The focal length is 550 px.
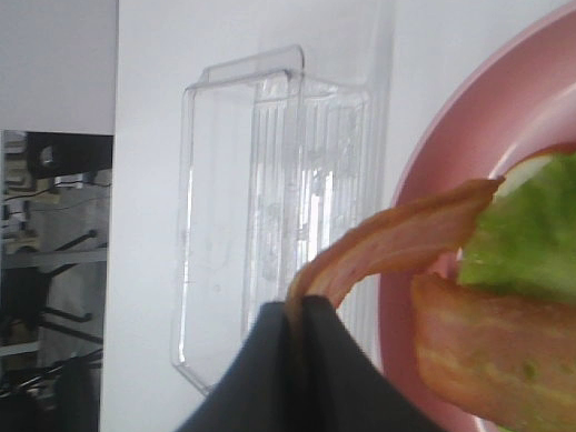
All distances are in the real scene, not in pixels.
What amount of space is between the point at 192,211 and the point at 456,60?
20.6cm

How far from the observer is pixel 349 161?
294mm

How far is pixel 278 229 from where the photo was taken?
357 millimetres

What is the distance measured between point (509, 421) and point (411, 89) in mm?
146

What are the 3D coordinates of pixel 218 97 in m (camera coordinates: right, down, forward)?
(-0.047, -0.081, 0.375)

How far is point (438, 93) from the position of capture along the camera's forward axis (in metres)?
0.24

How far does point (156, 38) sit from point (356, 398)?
0.52 meters

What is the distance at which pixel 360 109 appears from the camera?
0.29m

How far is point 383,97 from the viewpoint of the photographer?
0.27m

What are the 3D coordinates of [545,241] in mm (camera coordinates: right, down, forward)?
(81, 8, 177)

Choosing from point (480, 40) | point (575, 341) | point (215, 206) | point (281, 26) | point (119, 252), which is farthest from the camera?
point (119, 252)

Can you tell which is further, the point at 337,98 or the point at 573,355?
the point at 337,98

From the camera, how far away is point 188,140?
0.37m

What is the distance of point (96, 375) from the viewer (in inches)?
81.93

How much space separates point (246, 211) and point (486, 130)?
214 mm

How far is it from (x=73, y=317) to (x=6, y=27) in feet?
9.70

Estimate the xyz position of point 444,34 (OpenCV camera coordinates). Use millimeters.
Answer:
(68, -79, 240)

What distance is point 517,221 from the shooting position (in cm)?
18.4

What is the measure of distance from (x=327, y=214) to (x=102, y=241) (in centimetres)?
314.3

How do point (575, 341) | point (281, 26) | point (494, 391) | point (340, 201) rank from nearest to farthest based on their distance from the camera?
point (575, 341), point (494, 391), point (340, 201), point (281, 26)

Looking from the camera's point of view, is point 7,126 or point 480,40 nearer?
point 480,40

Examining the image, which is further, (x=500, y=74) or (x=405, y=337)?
(x=405, y=337)

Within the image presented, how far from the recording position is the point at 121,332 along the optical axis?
638 mm
